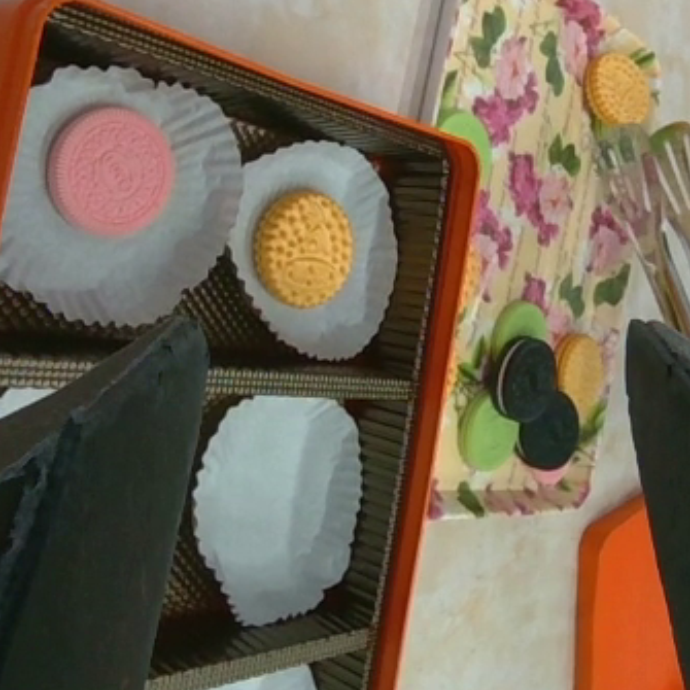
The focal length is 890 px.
**Pulling a blind down over this picture from the top, which disappears first: the paper liner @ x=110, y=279 or the pink cookie @ x=110, y=159?**
the pink cookie

**If the image is rotated 180 degrees, which side of the paper liner does the orange cookie @ x=303, y=242 end up on: right or left?**
left

**Knock the orange cookie @ x=303, y=242 into the paper liner: which way does the paper liner go on camera, right or left?**
left

